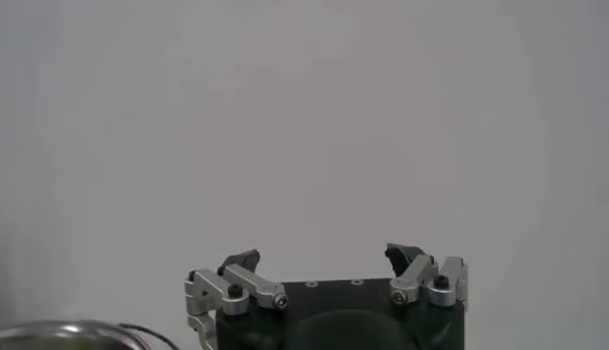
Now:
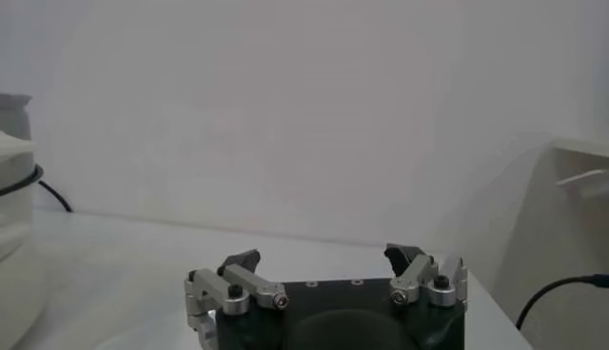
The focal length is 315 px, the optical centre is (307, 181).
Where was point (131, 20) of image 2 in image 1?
[255, 199]
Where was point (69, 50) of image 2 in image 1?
[200, 223]
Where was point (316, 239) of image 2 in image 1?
out of view
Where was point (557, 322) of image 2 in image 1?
out of view
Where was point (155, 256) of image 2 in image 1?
out of view
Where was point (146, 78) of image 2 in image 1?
[265, 256]
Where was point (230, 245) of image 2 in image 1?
out of view
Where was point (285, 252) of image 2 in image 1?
out of view
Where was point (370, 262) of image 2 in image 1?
out of view
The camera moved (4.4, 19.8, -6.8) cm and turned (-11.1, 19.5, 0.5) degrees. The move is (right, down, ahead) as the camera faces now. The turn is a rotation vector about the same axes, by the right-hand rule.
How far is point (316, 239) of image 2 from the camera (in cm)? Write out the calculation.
Match in image 1: out of view, so can't triangulate
Depth ≈ 56.9 cm
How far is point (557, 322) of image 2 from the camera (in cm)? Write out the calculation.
Match in image 1: out of view, so can't triangulate
Depth ≈ 49.6 cm
